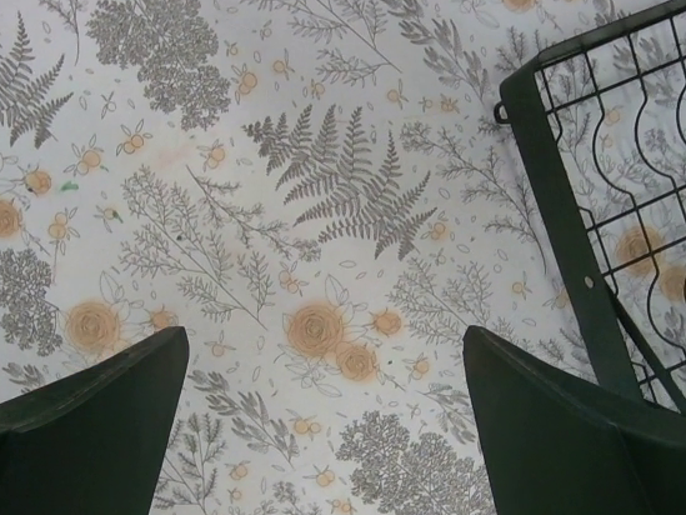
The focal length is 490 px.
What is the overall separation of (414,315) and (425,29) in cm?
21.8

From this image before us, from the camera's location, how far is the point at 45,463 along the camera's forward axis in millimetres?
73

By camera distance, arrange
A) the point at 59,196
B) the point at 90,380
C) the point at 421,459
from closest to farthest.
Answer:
1. the point at 90,380
2. the point at 59,196
3. the point at 421,459

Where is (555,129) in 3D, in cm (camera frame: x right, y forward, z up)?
(16.4, 38.4, 9.9)

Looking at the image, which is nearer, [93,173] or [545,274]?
[93,173]

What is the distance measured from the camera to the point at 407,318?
0.39 meters

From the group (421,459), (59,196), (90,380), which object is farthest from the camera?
(421,459)

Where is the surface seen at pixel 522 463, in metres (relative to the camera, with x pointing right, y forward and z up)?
(0.038, 0.103, -0.043)

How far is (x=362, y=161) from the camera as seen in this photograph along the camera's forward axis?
1.238ft

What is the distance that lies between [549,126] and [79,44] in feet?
1.10

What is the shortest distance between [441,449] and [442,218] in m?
0.18

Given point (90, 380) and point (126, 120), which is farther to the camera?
point (126, 120)

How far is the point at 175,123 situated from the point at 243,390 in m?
0.21

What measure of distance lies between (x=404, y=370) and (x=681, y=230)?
24.4 centimetres

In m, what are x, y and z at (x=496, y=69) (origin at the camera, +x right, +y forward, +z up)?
(0.117, 0.381, 0.143)

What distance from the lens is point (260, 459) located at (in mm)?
383

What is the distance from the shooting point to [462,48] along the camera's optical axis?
1.241 feet

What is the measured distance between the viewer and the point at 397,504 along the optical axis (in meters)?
0.39

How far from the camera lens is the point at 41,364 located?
0.37 metres

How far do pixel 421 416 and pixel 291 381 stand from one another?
0.11 m

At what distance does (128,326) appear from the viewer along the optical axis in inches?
14.62

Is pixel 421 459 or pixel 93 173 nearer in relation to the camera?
pixel 93 173

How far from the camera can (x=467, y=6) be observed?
0.38 metres
